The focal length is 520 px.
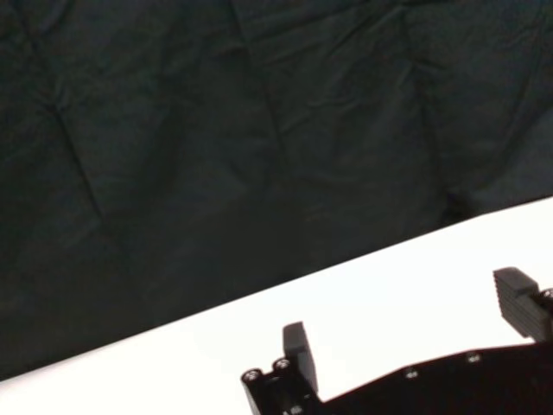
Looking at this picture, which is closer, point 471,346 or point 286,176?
point 471,346

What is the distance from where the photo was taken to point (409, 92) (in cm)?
57.5

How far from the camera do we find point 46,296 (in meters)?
0.559

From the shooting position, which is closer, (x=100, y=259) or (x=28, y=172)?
(x=28, y=172)

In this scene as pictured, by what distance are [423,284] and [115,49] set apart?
1.210 ft

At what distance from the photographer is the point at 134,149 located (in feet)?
1.736

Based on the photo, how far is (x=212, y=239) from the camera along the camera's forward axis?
0.573 m

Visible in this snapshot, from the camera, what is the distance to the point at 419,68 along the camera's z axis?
1.872 feet

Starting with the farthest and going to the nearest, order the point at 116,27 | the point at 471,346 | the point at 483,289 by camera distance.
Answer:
the point at 116,27 → the point at 483,289 → the point at 471,346

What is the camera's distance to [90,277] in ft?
1.841

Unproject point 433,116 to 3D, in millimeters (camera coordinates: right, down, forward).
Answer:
(170, -114, 588)

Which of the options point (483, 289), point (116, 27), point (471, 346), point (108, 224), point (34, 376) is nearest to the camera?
point (471, 346)

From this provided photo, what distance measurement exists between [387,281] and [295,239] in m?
0.121

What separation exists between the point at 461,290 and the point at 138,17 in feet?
1.277

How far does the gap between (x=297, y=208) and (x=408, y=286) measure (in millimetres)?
153

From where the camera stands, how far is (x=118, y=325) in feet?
1.917

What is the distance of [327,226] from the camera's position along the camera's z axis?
591 mm

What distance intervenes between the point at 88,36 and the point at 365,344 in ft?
1.247

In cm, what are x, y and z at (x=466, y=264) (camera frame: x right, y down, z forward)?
(17.5, 4.5, 49.7)

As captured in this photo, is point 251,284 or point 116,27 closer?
point 116,27

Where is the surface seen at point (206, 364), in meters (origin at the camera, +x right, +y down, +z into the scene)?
(-0.070, 0.135, 0.478)

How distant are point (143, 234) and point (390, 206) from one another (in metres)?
0.278

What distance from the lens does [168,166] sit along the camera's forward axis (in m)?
0.543
